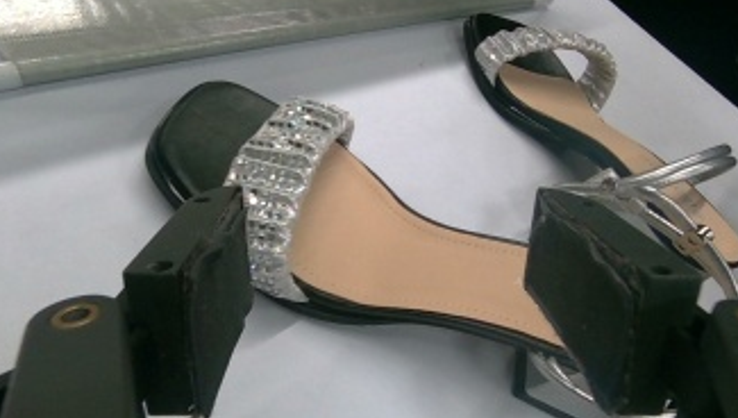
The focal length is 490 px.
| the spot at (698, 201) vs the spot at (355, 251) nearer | The spot at (355, 251) |
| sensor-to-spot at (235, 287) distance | 9.2cm |
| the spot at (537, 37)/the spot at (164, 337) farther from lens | The spot at (537, 37) |
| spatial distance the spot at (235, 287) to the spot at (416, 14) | 32.2cm |
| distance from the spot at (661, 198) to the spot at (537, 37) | 14.5cm |
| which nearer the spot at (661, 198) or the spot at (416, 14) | The spot at (661, 198) |
